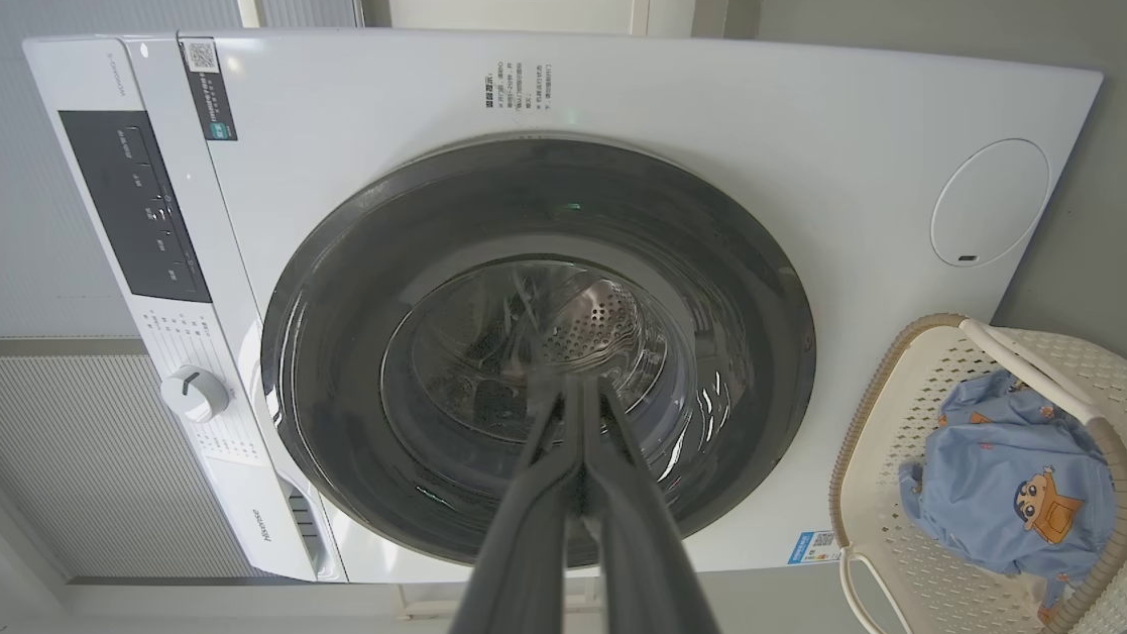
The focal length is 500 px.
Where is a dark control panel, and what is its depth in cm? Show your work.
Pixel: (135, 209)
Edges: (102, 110), (166, 297)
Apparent span = √((166 - 102)² + (297 - 110)²) = 198 px
Actual span ≈ 14.5 cm
Depth = focal length · actual span / apparent span = 500 · 14.5 / 198 = 36.6 cm
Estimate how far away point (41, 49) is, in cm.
33.6
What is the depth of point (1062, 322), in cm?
41.3
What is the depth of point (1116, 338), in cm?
37.0
